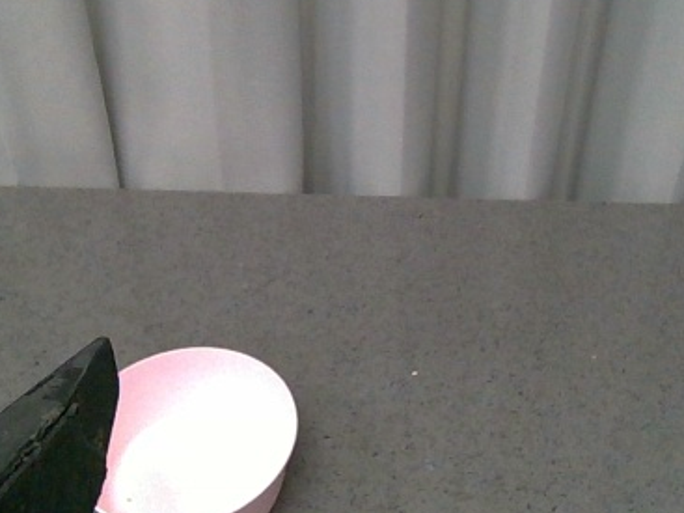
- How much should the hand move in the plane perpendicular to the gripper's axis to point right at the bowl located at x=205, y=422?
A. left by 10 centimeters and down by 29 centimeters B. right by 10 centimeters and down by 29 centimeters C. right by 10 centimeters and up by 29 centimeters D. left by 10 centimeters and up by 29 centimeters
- A
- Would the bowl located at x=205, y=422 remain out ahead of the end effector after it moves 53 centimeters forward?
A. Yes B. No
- B
